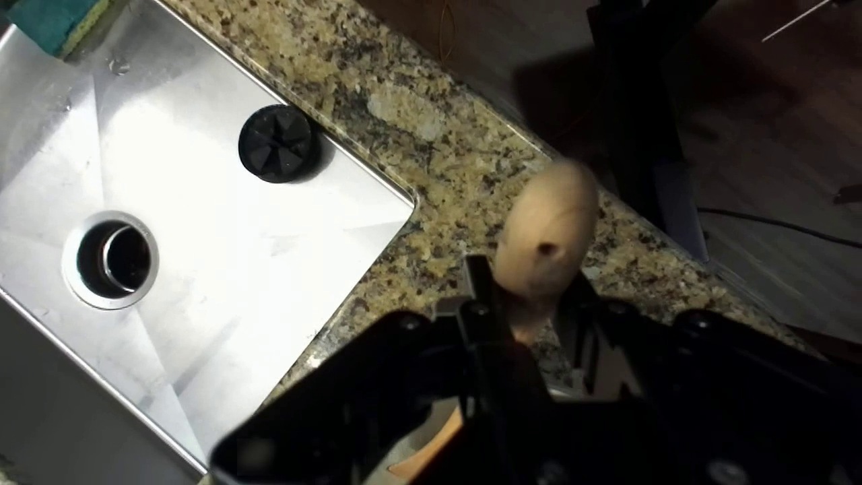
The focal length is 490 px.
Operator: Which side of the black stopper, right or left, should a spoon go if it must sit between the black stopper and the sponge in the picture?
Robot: left
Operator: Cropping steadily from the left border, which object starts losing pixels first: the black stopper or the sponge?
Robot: the sponge
